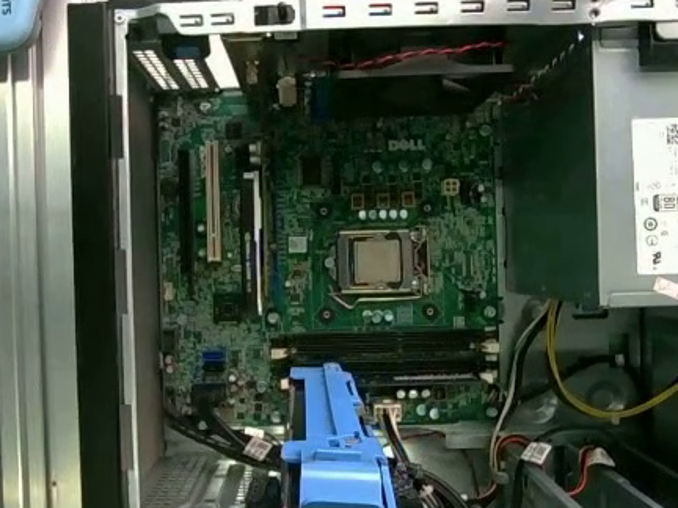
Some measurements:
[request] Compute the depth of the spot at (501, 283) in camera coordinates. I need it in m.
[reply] approx. 0.466 m
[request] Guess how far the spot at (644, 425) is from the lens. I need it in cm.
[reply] approx. 45.8 cm
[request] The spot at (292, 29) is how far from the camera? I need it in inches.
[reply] approx. 11.7 in
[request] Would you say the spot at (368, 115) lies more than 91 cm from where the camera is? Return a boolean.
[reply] false
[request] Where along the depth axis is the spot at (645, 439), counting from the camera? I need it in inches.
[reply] approx. 18.0 in
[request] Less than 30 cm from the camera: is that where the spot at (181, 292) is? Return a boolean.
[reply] false
